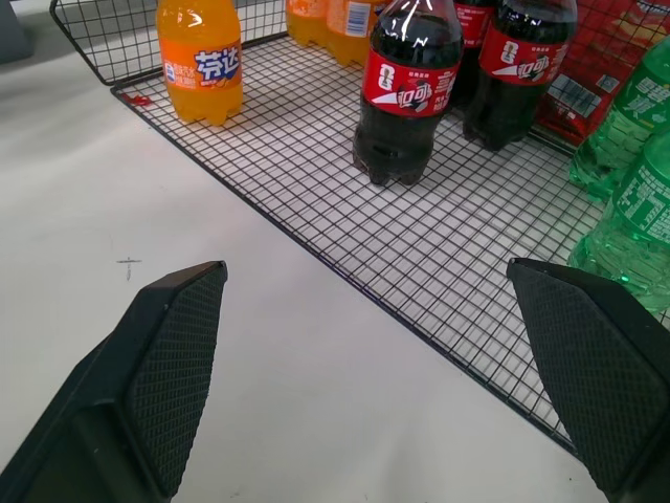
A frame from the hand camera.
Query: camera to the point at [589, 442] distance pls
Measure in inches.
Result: 2.8 inches or so.
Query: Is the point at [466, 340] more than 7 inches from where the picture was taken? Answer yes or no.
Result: yes
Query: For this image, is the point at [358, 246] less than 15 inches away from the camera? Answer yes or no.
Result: yes
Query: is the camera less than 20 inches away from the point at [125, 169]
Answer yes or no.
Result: yes
